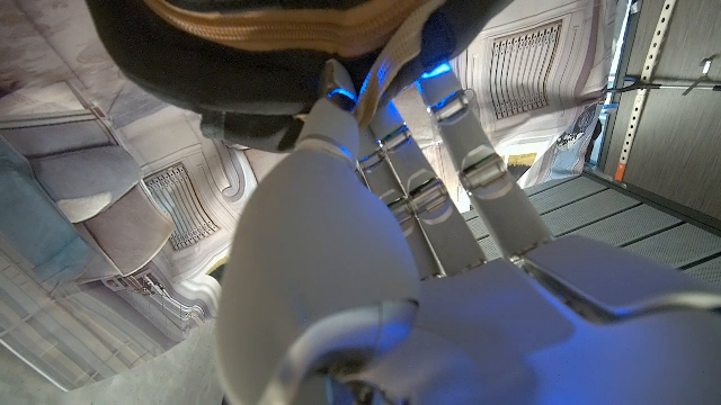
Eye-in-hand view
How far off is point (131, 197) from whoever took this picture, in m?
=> 0.612 meters from the camera.
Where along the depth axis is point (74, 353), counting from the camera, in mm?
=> 767 millimeters, roughly.
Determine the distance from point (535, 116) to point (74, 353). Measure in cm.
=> Approximately 148.8 centimeters.
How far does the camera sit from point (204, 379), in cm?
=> Approximately 132.4 centimeters.
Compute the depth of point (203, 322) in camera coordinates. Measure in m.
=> The depth is 0.886 meters.
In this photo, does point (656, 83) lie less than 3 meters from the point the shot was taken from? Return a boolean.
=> True
